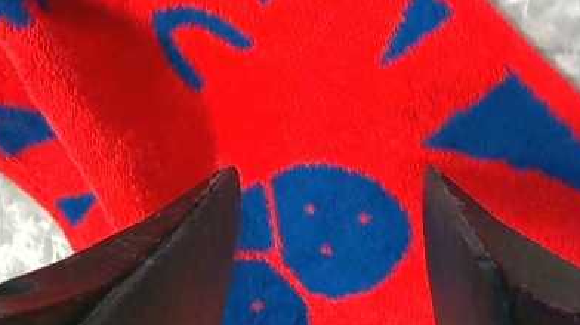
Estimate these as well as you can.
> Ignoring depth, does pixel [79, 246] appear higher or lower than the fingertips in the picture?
lower
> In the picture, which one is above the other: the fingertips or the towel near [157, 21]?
the towel near [157, 21]
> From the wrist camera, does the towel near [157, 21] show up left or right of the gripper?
left
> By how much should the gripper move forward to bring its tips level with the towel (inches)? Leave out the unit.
2.4
